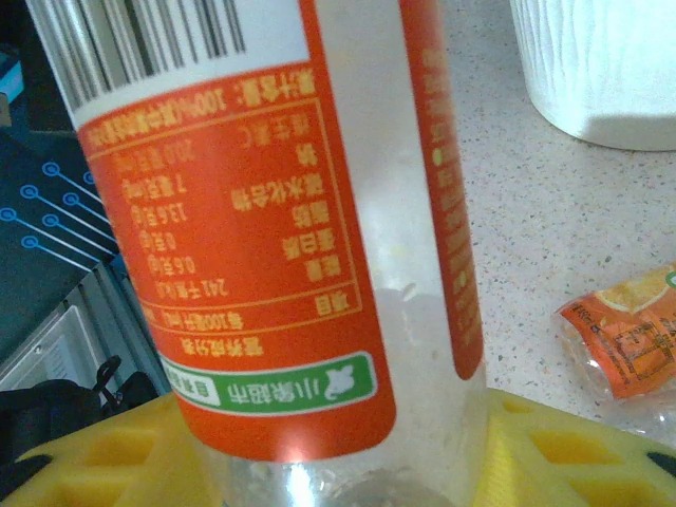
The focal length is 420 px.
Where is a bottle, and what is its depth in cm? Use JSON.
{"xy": [268, 143], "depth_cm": 4.8}
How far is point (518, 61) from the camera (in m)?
0.417
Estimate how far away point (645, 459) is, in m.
0.061
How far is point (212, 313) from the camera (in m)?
0.052
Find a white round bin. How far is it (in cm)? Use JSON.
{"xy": [597, 57], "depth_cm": 26.7}
